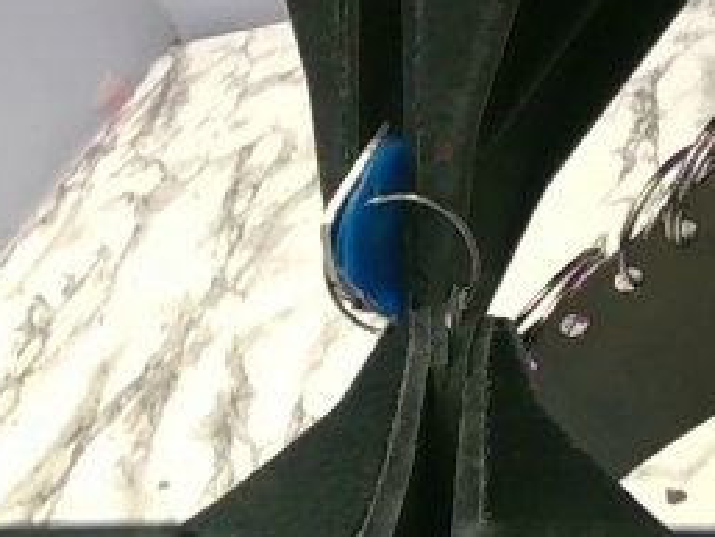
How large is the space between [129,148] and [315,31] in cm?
78.2

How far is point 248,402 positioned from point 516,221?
452 millimetres

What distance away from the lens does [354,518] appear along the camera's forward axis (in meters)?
0.084

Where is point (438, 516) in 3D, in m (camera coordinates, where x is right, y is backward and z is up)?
(0.009, -0.118, -0.026)

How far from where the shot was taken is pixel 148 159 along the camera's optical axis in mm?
873

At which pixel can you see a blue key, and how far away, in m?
[363, 243], 0.150 m

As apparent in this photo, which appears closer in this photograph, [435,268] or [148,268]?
[435,268]

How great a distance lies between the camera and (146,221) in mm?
803

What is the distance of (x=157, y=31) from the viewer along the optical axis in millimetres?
1031

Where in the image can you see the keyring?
(691, 171)

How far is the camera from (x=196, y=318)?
685 mm

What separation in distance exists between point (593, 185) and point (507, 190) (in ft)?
1.476

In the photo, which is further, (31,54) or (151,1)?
(151,1)

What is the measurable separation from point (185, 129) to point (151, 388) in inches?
11.39

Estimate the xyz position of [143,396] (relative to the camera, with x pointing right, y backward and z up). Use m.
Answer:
(-0.121, -0.655, -0.073)

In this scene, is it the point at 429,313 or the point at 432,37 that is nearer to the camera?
the point at 432,37

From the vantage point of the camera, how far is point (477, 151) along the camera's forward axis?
0.146 metres

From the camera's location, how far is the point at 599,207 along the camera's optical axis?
581mm

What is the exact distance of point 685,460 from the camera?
1.459ft
